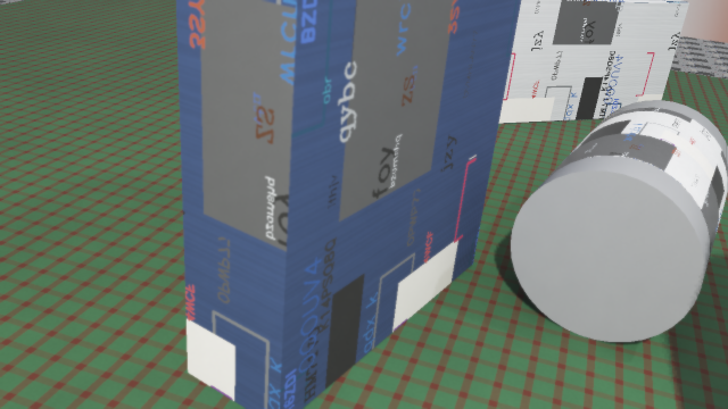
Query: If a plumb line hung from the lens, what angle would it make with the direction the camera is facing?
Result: 64 deg
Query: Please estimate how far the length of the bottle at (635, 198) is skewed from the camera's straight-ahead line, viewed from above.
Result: 28 deg
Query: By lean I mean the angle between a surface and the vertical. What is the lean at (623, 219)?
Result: 0 deg
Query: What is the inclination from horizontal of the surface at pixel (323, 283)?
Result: 90 deg
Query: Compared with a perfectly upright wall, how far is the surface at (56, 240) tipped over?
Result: 90 deg
